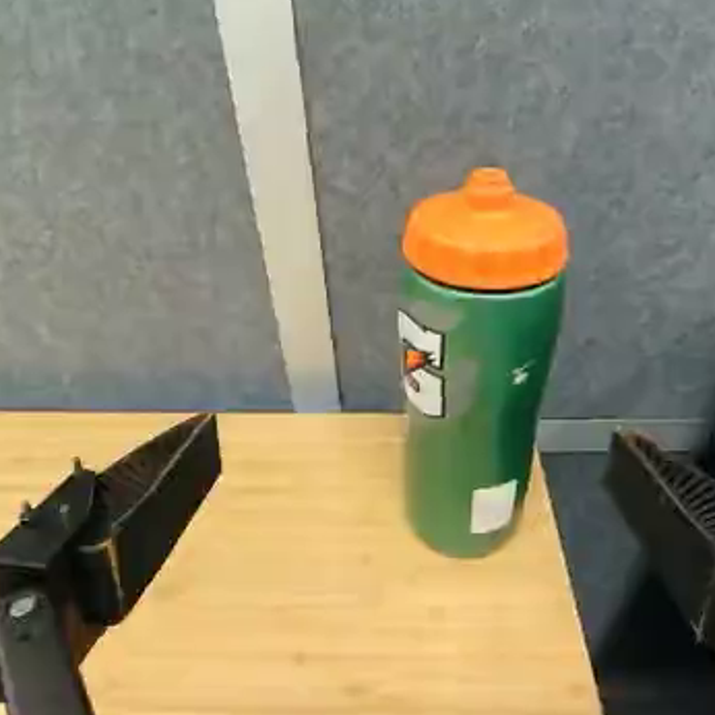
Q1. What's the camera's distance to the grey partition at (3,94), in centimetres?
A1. Approximately 28.9 centimetres.

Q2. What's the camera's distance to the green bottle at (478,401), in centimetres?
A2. Approximately 22.1 centimetres.

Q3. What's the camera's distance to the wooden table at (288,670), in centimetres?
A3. Approximately 24.8 centimetres.

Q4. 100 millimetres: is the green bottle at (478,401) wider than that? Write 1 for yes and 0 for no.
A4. 0

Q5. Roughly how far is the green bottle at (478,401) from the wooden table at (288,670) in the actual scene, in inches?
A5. Approximately 6.7 inches.

